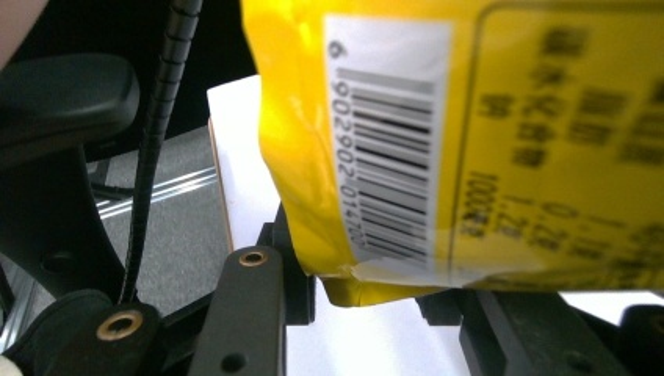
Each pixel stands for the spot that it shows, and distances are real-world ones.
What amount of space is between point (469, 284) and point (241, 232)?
0.609 ft

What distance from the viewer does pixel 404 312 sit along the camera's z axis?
0.589 ft

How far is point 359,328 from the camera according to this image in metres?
0.178

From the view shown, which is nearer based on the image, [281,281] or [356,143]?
[356,143]

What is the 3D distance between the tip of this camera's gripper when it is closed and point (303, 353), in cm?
10.2

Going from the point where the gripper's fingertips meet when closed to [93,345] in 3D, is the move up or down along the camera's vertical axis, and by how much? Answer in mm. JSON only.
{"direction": "down", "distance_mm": 18}

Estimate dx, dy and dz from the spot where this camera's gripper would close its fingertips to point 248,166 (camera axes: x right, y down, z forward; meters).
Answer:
(-0.073, -0.023, 0.151)

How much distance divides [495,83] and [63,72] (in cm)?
25.8

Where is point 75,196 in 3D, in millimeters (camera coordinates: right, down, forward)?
(-186, 7, 246)

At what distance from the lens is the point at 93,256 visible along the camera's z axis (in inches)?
11.19

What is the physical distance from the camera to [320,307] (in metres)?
0.188

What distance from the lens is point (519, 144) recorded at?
0.039 m

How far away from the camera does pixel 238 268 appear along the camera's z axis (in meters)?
0.071

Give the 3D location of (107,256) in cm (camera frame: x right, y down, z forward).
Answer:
(-19.4, 5.9, 29.3)

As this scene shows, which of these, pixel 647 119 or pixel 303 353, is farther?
pixel 303 353

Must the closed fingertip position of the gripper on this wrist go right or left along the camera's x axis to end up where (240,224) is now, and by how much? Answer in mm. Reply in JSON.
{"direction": "left", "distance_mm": 70}

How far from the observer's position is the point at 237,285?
66mm

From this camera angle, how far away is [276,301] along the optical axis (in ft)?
0.203

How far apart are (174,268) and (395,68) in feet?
3.460

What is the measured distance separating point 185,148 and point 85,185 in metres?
1.105

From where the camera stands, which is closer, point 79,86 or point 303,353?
point 303,353

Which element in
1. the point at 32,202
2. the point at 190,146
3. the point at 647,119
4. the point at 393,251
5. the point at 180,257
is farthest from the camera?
the point at 190,146

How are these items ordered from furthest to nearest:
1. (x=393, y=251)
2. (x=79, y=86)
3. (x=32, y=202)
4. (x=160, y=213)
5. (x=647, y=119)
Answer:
(x=160, y=213) → (x=32, y=202) → (x=79, y=86) → (x=393, y=251) → (x=647, y=119)

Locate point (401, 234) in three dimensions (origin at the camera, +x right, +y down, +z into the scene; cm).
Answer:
(1.1, 0.8, 5.5)

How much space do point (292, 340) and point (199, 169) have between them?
3.664 feet

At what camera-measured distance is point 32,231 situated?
0.248 meters

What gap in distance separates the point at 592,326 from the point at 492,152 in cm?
4.6
